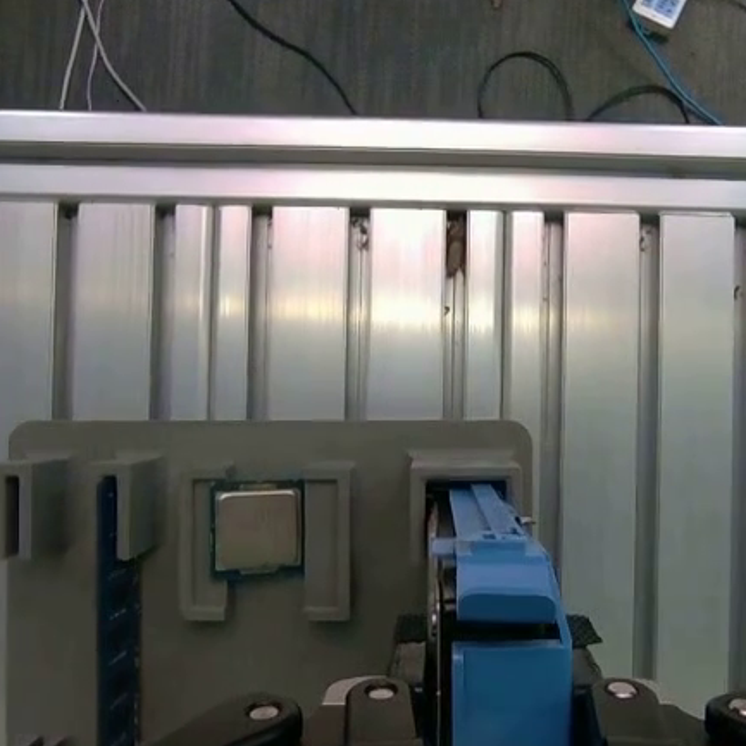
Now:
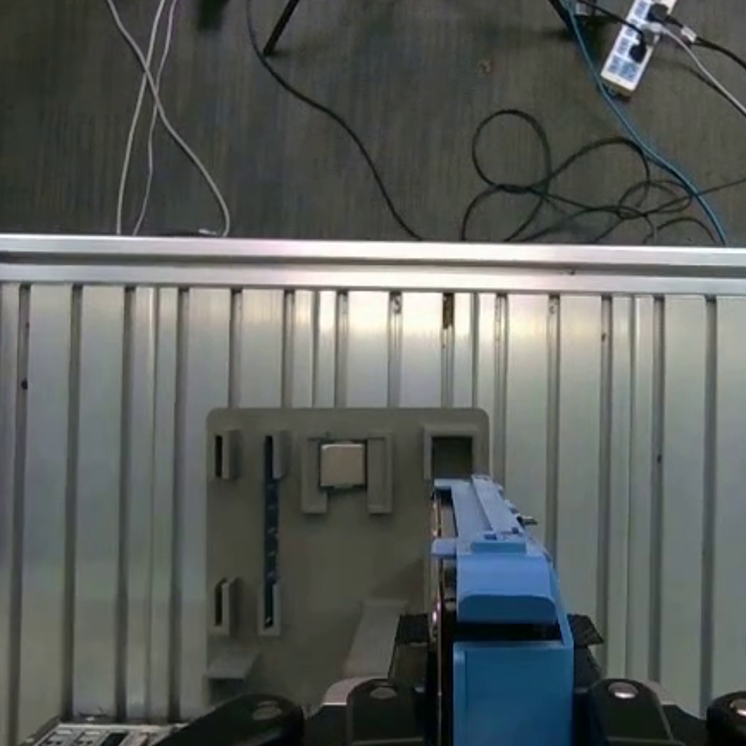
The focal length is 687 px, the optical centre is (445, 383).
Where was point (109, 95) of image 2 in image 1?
[40, 34]
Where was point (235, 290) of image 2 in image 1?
[66, 206]
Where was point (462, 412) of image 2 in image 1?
[483, 429]
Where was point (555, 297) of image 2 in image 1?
[650, 220]
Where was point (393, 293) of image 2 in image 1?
[356, 212]
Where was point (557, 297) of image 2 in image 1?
[653, 220]
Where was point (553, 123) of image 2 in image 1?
[575, 68]
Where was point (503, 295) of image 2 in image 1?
[557, 216]
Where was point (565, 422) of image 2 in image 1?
[670, 449]
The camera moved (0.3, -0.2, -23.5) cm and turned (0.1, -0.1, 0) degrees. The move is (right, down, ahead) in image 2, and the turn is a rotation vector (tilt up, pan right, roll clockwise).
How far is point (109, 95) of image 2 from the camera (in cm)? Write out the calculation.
In image 1: (40, 34)
Lens distortion: small
Corrected for the turn = (40, 34) rotated by (-0.1, 0.1, 0) degrees = (42, 36)
Parallax in x = 42 - 109 = -67 px
Pixels from centre = 42 - 445 = -403 px
Depth = (focal length * move right - pixels from centre * move ahead) / parallax = (687 * 0.3 - (-403) * (-23.5)) / (-67) = (206.1 - 9470.5) / (-67) = -9264.4 / (-67) = 138.3 cm
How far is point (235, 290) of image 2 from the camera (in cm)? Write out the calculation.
In image 1: (66, 206)
Lens distortion: small
Corrected for the turn = (66, 206) rotated by (-0.1, 0.1, 0) degrees = (68, 207)
Parallax in x = 68 - 235 = -167 px
Pixels from centre = 68 - 445 = -377 px
Depth = (focal length * move right - pixels from centre * move ahead) / parallax = (687 * 0.3 - (-377) * (-23.5)) / (-167) = (206.1 - 8859.5) / (-167) = -8653.4 / (-167) = 51.8 cm
